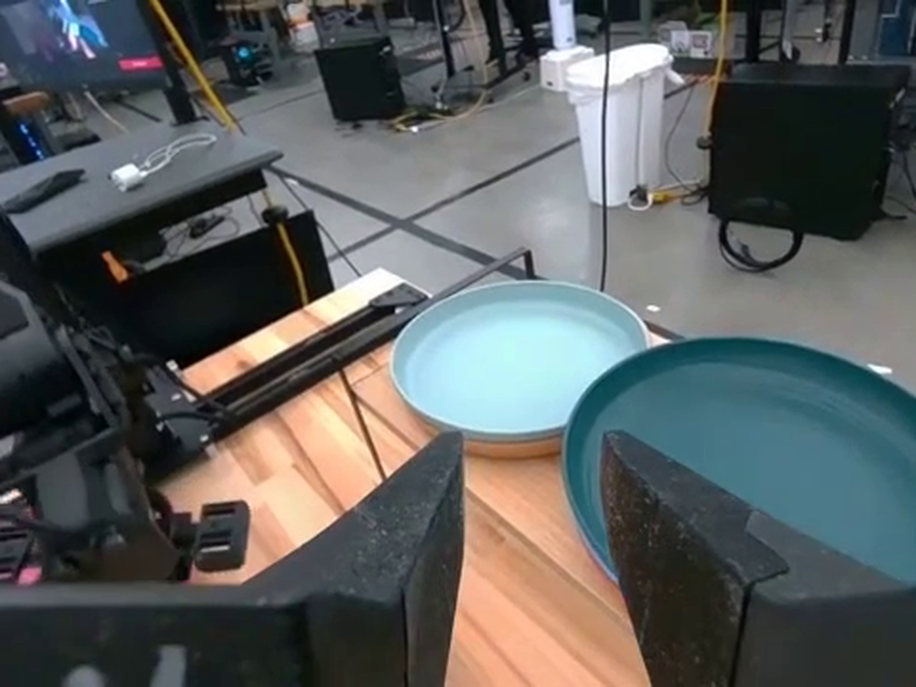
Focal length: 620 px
For the fingers to line up with the dark teal plate seen at x=775, y=416, the hand should shift 6 inches right.
As far as I can tell, the dark teal plate seen at x=775, y=416 is 14 inches from the camera.
Along the gripper's pointing direction, the light aqua plate seen at x=499, y=355 lies ahead of the fingertips by 14 inches.
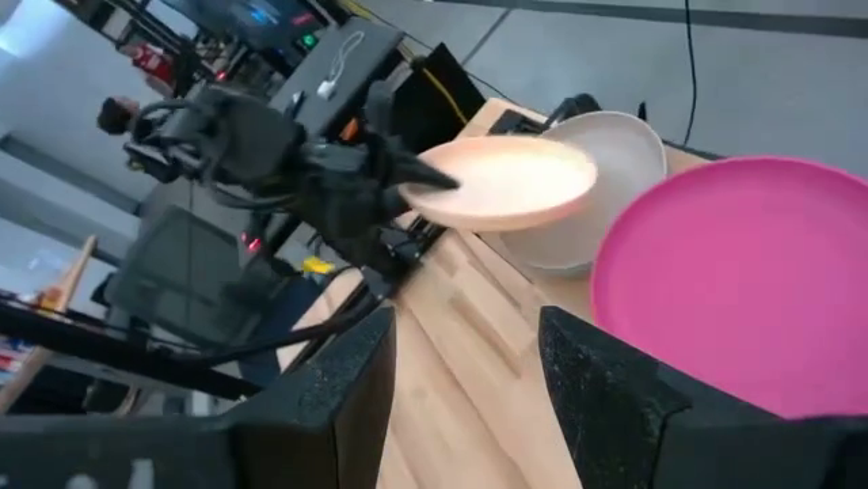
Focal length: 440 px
For the fingers to line up with the tan plate seen at x=525, y=175, the hand should shift 3 inches right.
As far as I can tell, the tan plate seen at x=525, y=175 is 18 inches from the camera.
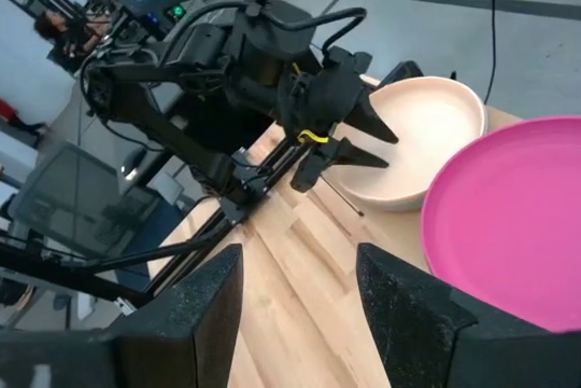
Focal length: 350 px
For the fingers to line up with the tan plate seen at x=429, y=108, the hand should shift 8 inches right.
As far as I can tell, the tan plate seen at x=429, y=108 is 19 inches from the camera.
